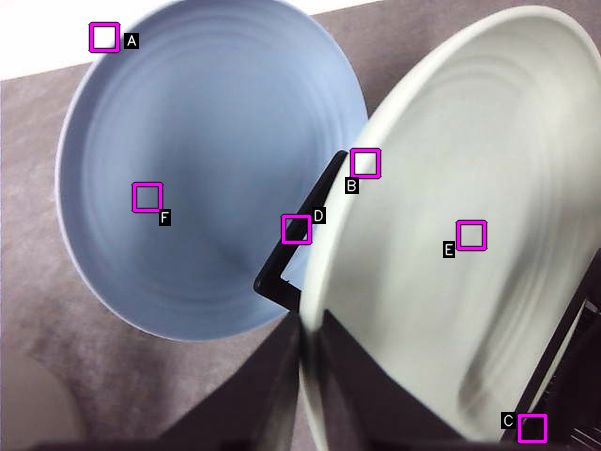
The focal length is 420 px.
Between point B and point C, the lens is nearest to point B.
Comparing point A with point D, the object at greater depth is point A.
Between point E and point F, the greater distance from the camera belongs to point F.
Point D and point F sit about 8.8 centimetres from each other.
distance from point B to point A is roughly 56.7 centimetres
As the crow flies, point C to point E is 12.1 centimetres.
